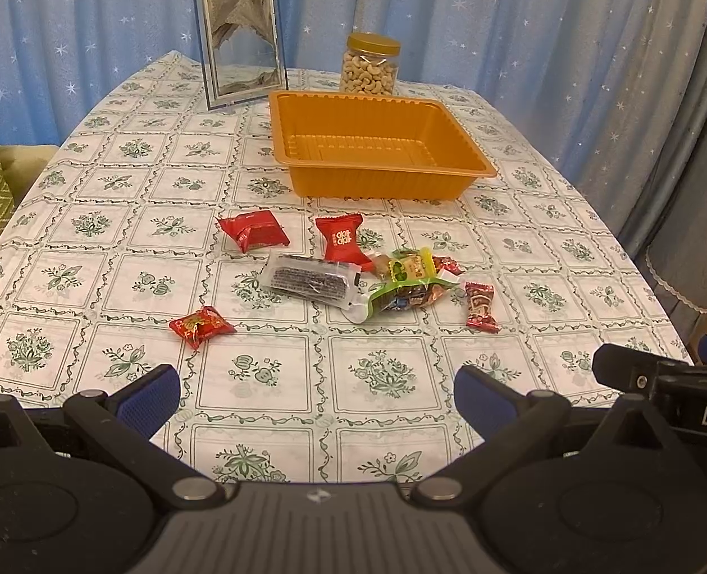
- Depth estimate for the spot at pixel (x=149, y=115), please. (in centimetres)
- 59.4 cm.
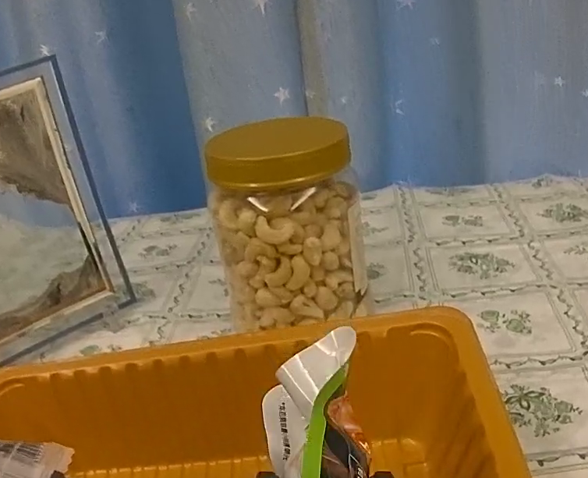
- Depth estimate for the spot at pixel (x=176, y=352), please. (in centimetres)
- 28.9 cm.
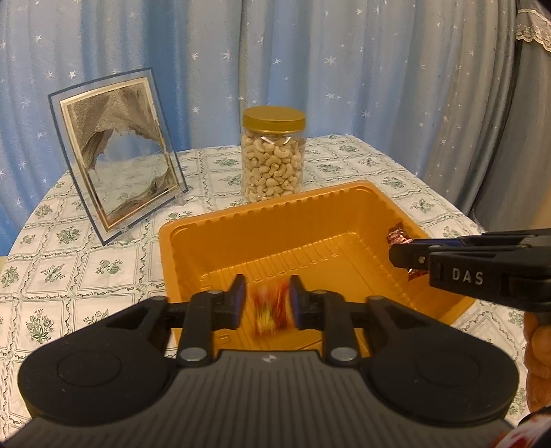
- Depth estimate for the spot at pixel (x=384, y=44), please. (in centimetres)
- 62.3 cm.
